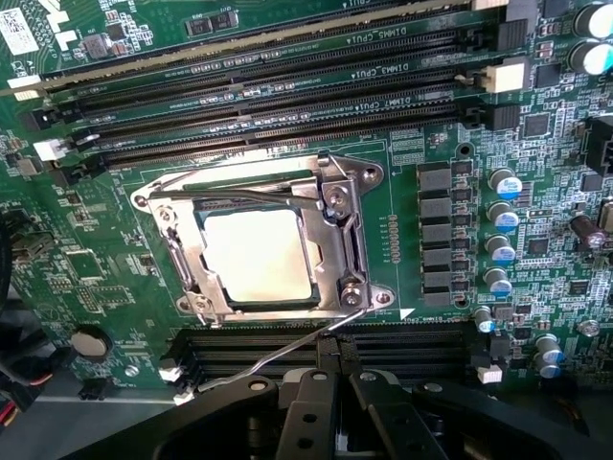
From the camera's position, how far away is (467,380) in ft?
0.531

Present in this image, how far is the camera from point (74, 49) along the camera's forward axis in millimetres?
130

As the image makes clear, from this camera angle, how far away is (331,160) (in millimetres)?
134

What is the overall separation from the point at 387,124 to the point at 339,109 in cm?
1.7

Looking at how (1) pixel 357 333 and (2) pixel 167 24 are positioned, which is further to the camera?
(1) pixel 357 333

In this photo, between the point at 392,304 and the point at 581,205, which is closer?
the point at 581,205

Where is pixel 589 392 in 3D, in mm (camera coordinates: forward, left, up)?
(173, -132, -73)

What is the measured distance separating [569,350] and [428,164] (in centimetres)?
10.9

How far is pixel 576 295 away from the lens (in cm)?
14.8

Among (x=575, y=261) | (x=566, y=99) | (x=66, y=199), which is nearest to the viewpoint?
(x=566, y=99)

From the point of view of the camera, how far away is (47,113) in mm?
127

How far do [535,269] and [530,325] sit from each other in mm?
29

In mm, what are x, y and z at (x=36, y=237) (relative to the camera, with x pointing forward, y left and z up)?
(172, 124, -1)

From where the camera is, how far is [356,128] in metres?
0.124

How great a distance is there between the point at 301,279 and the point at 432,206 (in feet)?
0.194

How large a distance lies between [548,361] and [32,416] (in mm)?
280

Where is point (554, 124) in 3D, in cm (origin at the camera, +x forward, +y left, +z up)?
(11.9, -7.9, 3.5)

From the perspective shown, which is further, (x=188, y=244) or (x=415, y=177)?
(x=188, y=244)

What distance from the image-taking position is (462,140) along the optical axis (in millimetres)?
125

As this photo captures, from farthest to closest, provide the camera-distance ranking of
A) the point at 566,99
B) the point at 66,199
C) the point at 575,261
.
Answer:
the point at 66,199, the point at 575,261, the point at 566,99

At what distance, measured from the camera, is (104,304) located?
0.634ft

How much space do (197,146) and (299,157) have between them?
3.8 centimetres

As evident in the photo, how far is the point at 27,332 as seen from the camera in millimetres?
248
